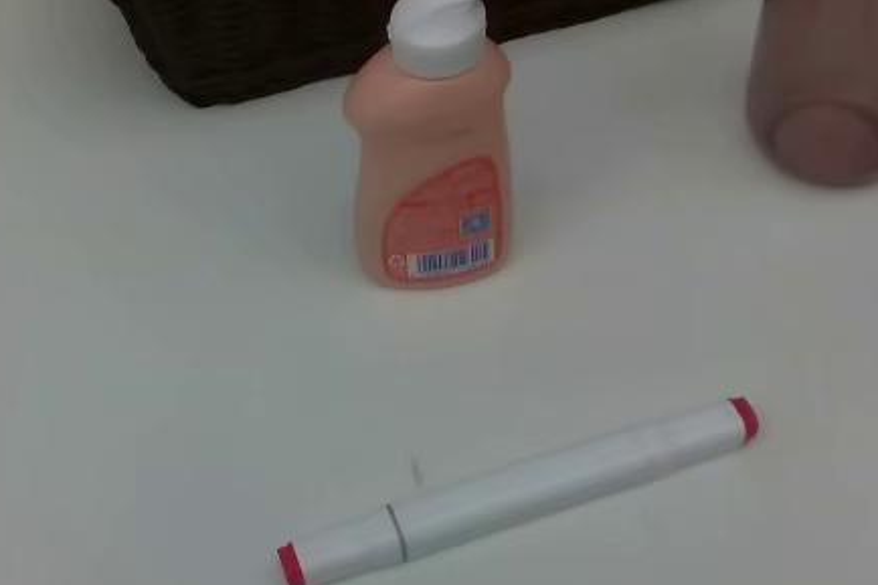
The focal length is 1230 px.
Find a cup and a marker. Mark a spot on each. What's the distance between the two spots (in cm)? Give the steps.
Cup: at (832, 53), depth ≈ 40.4 cm
Marker: at (520, 490), depth ≈ 38.3 cm
Difference across the image ≈ 17.5 cm
Depth difference = 40.4 - 38.3 = 2.1 cm
Distance = sqrt(difference across the image^2 + depth difference^2) = sqrt(17.5^2 + 2.1^2) = 17.6 cm
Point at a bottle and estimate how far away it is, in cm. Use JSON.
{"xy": [433, 175], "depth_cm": 40.1}
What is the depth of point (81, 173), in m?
0.497
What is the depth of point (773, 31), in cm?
42.5
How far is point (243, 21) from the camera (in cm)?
47.0
